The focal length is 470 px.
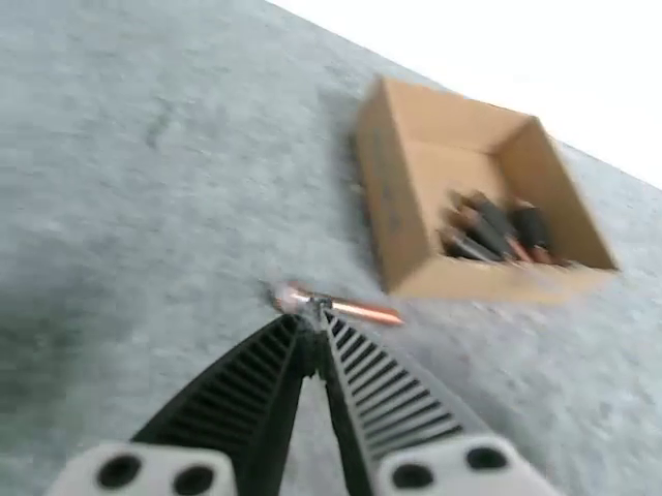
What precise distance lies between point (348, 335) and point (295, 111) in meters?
0.270

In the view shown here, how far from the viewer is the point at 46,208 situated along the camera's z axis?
0.757 feet

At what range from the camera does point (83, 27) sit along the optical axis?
317mm

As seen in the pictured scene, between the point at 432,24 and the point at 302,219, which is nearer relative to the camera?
the point at 302,219

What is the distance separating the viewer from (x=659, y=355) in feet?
1.159

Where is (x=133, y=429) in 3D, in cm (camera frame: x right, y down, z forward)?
(-8.0, 7.3, 19.0)

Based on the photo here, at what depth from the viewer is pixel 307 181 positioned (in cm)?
31.4

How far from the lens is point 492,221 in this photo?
334 mm

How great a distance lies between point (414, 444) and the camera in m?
0.080

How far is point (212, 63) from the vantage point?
0.348 meters

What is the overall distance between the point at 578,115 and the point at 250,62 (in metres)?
0.318

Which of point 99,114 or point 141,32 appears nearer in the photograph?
point 99,114

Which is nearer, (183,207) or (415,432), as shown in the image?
(415,432)

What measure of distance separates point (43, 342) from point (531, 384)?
262 millimetres

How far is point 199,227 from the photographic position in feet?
0.847

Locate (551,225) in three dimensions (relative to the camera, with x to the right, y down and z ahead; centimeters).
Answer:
(16.9, -1.8, 36.1)

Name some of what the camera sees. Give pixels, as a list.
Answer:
- bolt [338, 306]

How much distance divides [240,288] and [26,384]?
0.329 feet
